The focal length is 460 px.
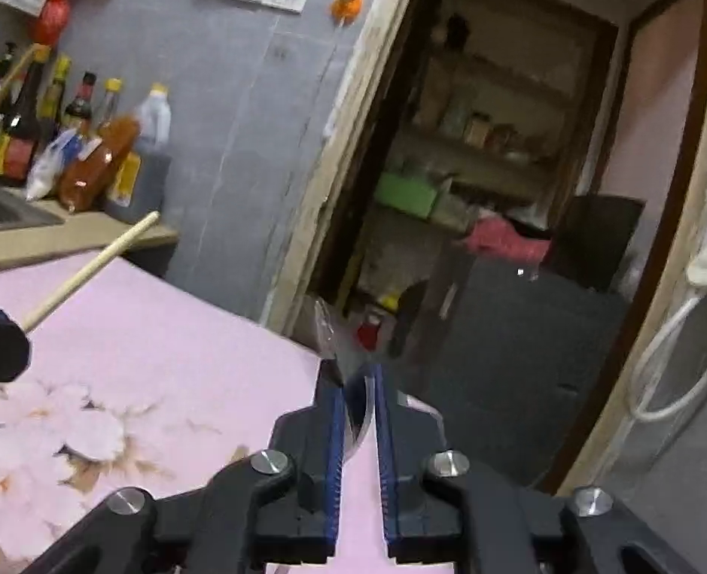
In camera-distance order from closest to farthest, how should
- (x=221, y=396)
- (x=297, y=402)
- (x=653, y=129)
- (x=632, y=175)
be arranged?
(x=221, y=396) < (x=297, y=402) < (x=653, y=129) < (x=632, y=175)

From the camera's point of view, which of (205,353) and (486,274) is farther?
(486,274)

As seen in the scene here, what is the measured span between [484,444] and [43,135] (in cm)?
129.7

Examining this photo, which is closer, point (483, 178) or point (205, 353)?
point (205, 353)

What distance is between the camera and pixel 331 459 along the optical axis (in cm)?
8.4

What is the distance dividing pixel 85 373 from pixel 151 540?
0.299m

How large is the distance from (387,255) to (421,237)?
0.174 m

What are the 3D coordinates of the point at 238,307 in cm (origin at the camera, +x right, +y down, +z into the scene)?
(-21.6, 4.0, 85.4)

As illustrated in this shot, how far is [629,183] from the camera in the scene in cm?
137.7

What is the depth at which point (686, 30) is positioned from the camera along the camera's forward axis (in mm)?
1066

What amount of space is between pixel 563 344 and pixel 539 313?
4.74 inches

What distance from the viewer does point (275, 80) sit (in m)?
0.765

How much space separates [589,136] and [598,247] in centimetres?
80.1

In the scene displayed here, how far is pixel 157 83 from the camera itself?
0.789m

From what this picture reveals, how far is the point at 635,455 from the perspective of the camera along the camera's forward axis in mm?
779

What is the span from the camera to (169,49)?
0.774 metres

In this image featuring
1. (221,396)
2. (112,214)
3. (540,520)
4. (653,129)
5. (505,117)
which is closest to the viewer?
(540,520)

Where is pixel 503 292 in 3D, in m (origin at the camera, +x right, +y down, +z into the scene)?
(0.378, 0.017, 1.130)

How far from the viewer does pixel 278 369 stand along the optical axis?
0.446 m

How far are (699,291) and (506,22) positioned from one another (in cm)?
175.6

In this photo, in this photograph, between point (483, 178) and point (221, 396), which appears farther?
point (483, 178)

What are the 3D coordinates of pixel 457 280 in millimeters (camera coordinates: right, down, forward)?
(282, -17, 1240)

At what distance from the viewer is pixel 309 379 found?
0.449 m
